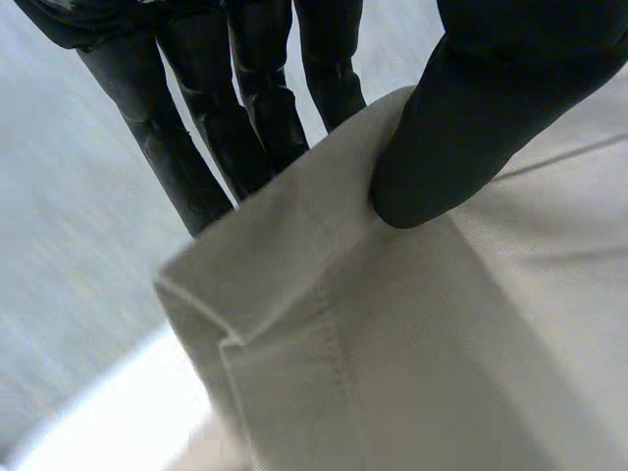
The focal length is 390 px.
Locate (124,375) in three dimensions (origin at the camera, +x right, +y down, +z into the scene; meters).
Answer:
(-0.315, 0.226, 0.631)

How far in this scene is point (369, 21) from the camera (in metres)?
0.796

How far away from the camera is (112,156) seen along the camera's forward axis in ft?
2.034

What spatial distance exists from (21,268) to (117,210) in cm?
16.1

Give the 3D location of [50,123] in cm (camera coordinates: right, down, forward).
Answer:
(-40.1, -17.6, 57.9)

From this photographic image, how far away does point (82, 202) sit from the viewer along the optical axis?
0.608 meters

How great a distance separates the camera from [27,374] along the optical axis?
0.601 meters

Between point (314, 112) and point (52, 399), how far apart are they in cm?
68.2

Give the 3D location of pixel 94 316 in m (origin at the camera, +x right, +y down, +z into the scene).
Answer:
(-0.364, 0.129, 0.633)

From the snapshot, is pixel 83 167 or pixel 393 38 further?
pixel 393 38

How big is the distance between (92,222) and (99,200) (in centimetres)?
3.7

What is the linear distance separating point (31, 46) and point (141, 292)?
1.331 feet

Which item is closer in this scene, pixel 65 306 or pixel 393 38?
pixel 65 306

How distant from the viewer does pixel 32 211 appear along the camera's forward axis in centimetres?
58.1

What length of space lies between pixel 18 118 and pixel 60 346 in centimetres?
35.7

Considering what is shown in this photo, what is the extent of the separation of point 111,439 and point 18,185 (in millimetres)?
392

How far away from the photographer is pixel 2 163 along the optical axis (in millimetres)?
560

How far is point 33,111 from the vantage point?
22.40 inches

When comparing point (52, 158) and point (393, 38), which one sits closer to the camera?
point (52, 158)

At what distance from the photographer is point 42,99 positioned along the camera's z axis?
0.572 m

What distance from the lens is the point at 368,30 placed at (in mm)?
798
